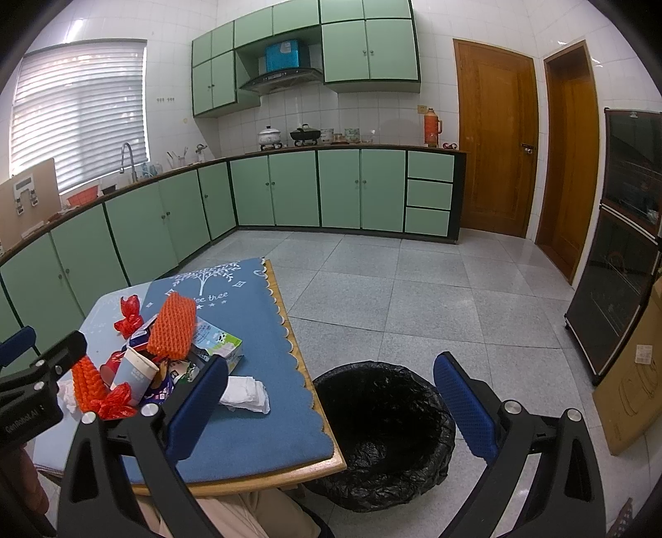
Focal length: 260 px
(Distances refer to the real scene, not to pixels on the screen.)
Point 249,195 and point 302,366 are 227.6 cm apart.
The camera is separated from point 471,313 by 118.5 cm.
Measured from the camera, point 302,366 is 36.5 cm away.
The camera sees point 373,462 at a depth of 57.2 cm.
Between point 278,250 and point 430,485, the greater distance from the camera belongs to point 278,250.
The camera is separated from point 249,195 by 228.5 cm.
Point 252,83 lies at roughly 174.1 cm from the camera.
